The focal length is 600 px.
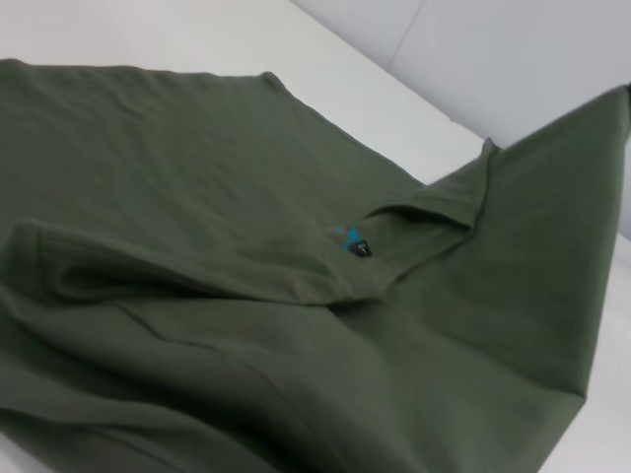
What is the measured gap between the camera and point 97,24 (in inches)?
22.84

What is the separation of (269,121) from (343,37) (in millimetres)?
651

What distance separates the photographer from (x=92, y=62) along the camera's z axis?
496 mm

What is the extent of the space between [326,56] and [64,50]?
0.519 m

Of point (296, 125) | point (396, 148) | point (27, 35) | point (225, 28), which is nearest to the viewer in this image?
point (27, 35)

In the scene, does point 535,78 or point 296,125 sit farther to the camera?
point 535,78

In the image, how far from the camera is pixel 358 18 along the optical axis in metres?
1.130

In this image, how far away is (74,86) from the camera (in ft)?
1.453

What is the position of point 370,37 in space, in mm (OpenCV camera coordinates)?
(113, -378, 1121)

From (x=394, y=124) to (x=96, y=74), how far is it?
422 millimetres

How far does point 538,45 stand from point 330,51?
32.4 centimetres

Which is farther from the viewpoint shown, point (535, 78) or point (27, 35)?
point (535, 78)

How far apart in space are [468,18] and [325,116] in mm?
477

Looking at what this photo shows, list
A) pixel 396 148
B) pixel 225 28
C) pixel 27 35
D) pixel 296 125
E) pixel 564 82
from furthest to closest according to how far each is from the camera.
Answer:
pixel 564 82 → pixel 225 28 → pixel 396 148 → pixel 296 125 → pixel 27 35

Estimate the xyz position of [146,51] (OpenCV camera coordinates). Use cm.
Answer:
(-15.5, -18.1, 57.8)

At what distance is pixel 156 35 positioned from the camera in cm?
63.3

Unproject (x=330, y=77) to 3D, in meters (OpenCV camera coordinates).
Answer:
(0.030, -0.228, 0.838)

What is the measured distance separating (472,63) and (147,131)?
2.384 feet

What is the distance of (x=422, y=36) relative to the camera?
1.061 metres

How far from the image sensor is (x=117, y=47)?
0.552 meters

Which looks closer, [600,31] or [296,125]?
[296,125]

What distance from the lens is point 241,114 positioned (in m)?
0.550

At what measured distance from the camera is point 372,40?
3.671ft
